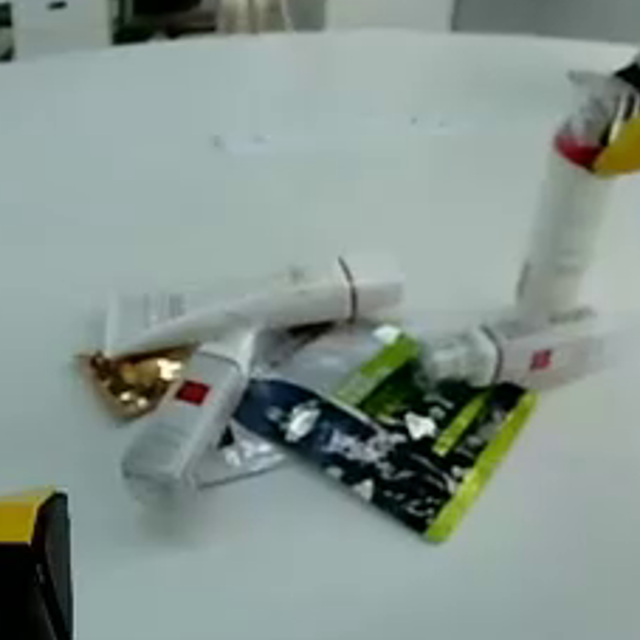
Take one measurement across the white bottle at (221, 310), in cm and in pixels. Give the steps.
Physical size ≈ 18.9 cm
Edge pixels: (104, 332), (401, 277)
Size in pixels = √((401 − 104)² + (332 − 277)²) = 302 px
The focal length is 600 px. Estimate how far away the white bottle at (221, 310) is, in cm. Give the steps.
Depth = focal length × physical size ÷ size in pixels = 600 × 18.9 ÷ 302 = 37.5 cm
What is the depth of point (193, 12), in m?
3.156
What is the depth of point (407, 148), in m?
0.639
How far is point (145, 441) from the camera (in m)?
0.235
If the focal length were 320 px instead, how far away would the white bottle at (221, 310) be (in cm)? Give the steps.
Depth = focal length × physical size ÷ size in pixels = 320 × 18.9 ÷ 302 = 20.0 cm
